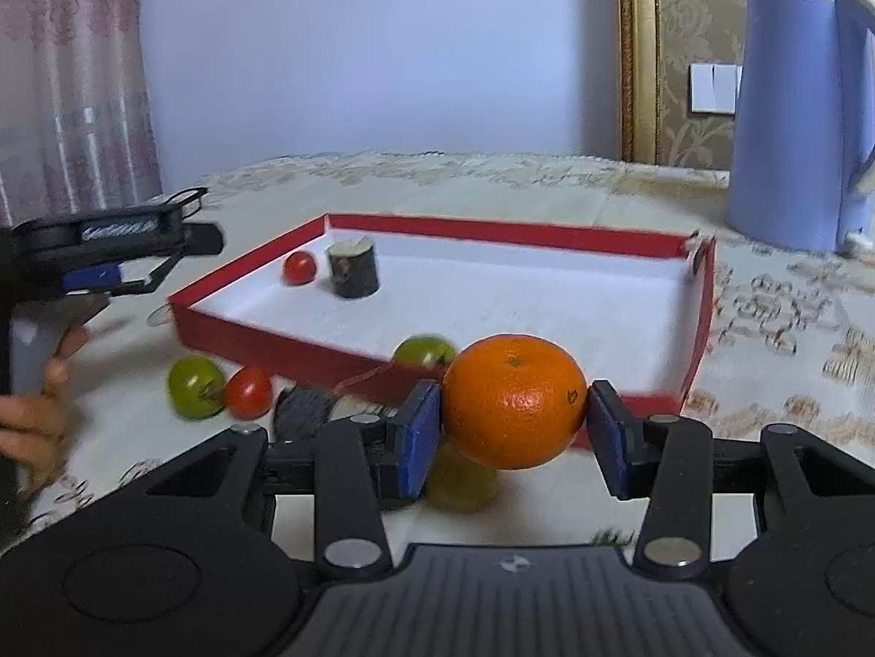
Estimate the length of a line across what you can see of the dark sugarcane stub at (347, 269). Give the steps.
Real size ≈ 3.4 cm
Edge pixels: (329, 272), (376, 265)
Size in the image = sqrt((376 - 329)^2 + (272 - 265)^2) = 48 px
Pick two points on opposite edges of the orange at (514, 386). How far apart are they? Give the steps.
Real size ≈ 3.6 cm
Edge pixels: (512, 334), (518, 469)
Size in the image = sqrt((518 - 512)^2 + (469 - 334)^2) = 135 px
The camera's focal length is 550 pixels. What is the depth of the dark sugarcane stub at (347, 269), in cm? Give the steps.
Distance = focal length * real size / size in the image = 550 * 3.4 / 48 = 39.0 cm
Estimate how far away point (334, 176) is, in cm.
73.6
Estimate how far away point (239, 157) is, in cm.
122.3
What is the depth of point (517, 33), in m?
1.032
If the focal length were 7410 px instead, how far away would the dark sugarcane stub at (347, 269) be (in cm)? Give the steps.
Distance = focal length * real size / size in the image = 7410 * 3.4 / 48 = 524.9 cm
